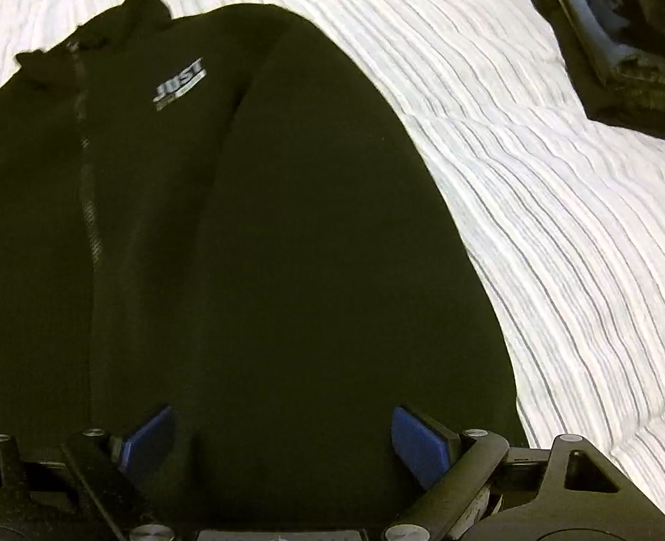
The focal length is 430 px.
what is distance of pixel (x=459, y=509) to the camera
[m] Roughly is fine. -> 0.07
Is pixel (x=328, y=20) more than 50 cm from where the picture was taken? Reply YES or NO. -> NO
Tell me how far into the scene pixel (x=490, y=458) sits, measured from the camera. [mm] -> 84
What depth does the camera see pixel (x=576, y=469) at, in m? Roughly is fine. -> 0.08
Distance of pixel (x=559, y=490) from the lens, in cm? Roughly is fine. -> 7
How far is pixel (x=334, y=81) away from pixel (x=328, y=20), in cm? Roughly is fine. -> 14
